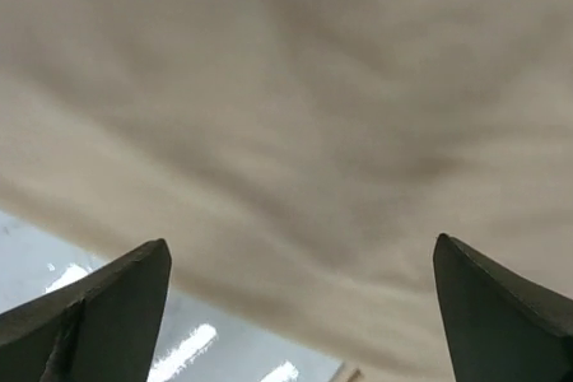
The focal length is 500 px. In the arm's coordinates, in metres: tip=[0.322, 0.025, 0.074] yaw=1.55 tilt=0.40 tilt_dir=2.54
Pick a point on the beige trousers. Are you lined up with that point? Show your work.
Beige trousers: at (294, 80)
Where the gripper would land: (264, 153)
Gap right in the picture ≈ 0.013 m
Gap up in the picture ≈ 0.029 m
Picture right, in the arm's axes = (cos(yaw), sin(yaw)) = (cos(1.55), sin(1.55)) = (0.021, 1.000)
Picture up, in the arm's axes = (-sin(yaw), cos(yaw)) = (-1.000, 0.021)
Move = gap right × picture right + gap up × picture up = 0.013 × (0.021, 1.000) + 0.029 × (-1.000, 0.021) = (-0.029, 0.014) m
New position = tip + move = (0.322, 0.025) + (-0.029, 0.014) = (0.293, 0.039) m
Distance to move = √((-0.029)² + 0.014²) = 0.032 m
Lined up (within 0.02 m)? 0.032 ≥ 0.02, so no
